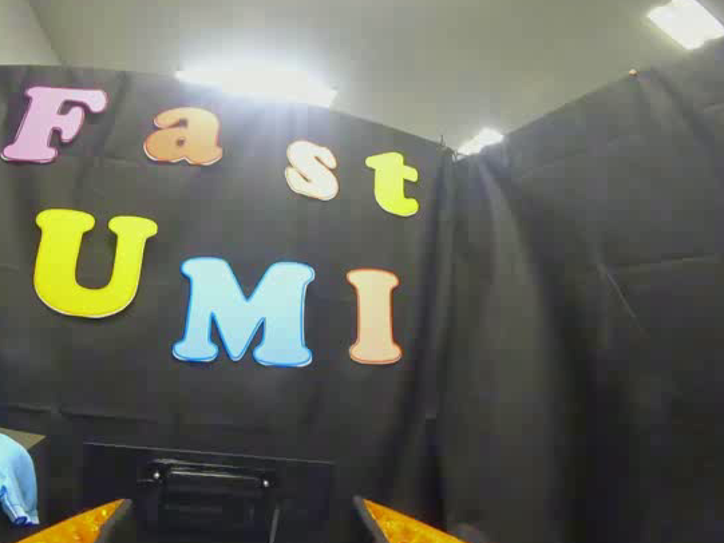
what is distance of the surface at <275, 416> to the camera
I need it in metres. 1.007 metres
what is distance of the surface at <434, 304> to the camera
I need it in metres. 1.305 metres
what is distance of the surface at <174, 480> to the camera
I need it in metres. 0.459 metres
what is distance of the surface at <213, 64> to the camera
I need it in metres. 2.612 metres
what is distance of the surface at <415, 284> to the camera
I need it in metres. 1.310 metres
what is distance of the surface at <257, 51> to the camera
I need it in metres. 2.509 metres
